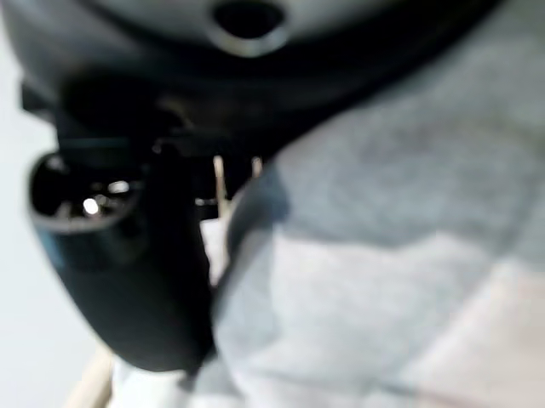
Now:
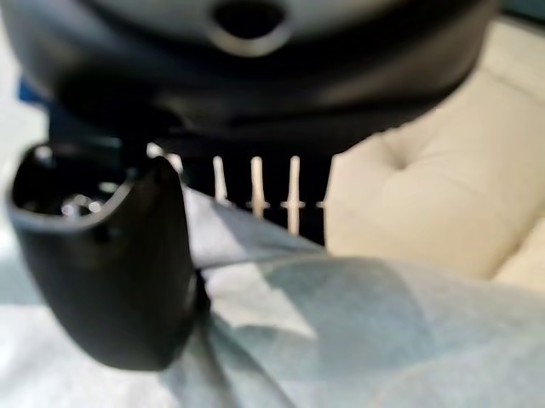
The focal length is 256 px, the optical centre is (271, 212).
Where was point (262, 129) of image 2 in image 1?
on the gripper
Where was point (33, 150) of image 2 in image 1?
on the gripper
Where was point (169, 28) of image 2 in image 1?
on the gripper
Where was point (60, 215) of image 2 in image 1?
on the gripper
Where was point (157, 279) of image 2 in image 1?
on the gripper
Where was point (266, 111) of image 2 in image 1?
on the gripper
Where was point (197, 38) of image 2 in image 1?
on the gripper
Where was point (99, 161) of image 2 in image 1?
on the gripper
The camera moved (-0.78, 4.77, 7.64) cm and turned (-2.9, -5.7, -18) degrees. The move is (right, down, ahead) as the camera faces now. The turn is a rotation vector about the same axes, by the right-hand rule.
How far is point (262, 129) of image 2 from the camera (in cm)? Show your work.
In image 1: it moves with the camera, so can't triangulate
Estimated depth ≈ 6.2 cm
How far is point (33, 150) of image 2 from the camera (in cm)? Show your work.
In image 1: it moves with the camera, so can't triangulate
Estimated depth ≈ 5.3 cm
